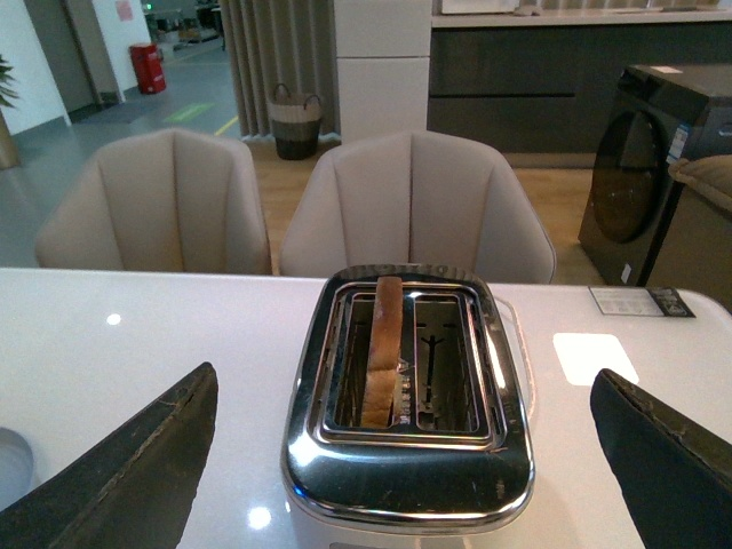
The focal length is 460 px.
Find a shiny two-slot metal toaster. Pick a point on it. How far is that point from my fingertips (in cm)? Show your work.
Where the fingertips would meet: at (401, 381), depth: about 10.0 cm
Shiny two-slot metal toaster: at (440, 477), depth: about 25.0 cm
Ahead = object depth - fingertip depth = 25.0 - 10.0 = 15.0 cm
Right of the fingertips: about 3.4 cm
Down from the fingertips: about 8.7 cm
Total distance = sqrt(ahead^2 + right^2 + down^2) = sqrt(15.0^2 + 3.4^2 + 8.7^2) = 17.7 cm
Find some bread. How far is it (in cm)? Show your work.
Location: (384, 345)
Opposite edges: (369, 350), (399, 354)
Apparent size = sqrt((399 - 369)^2 + (354 - 350)^2) = 30 px
Real size: about 2.0 cm
Depth = focal length * real size / apparent size = 460 * 2.0 / 30 = 30.7 cm
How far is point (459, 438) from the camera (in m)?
0.271
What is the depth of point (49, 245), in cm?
87.6
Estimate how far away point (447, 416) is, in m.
0.437
